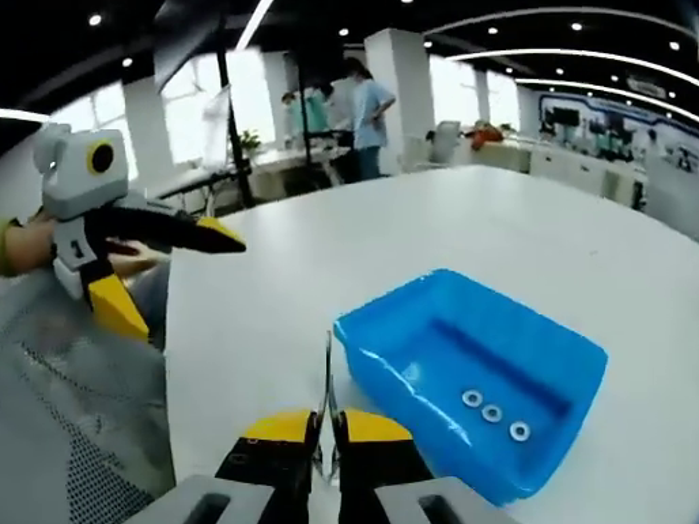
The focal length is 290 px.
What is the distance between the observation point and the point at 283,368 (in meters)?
0.228

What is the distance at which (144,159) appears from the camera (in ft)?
10.013

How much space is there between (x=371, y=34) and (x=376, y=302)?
4501 millimetres

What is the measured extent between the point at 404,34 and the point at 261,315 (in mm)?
4257

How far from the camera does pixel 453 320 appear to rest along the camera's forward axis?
0.242 meters

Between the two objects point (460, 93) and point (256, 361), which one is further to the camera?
point (460, 93)

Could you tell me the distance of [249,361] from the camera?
236 mm

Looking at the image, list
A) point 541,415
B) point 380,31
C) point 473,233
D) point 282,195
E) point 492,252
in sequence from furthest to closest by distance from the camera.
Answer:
point 380,31 > point 282,195 > point 473,233 > point 492,252 > point 541,415

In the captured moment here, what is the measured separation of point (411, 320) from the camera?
0.237 m

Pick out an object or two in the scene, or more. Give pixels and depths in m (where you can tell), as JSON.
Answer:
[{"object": "blue container", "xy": [430, 447], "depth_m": 0.143}, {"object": "tweezers", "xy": [328, 377]}]

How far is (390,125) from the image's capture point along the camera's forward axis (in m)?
3.566

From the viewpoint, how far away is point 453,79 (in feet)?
13.652

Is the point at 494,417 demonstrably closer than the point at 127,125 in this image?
Yes

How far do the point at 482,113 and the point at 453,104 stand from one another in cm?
84.2

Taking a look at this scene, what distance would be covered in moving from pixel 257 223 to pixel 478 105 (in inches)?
222.43

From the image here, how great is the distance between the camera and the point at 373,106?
206.9 cm

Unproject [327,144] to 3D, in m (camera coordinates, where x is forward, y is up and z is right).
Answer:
(2.197, 0.952, -0.169)

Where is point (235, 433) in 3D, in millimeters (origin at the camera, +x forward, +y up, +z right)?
(168, -124, -79)
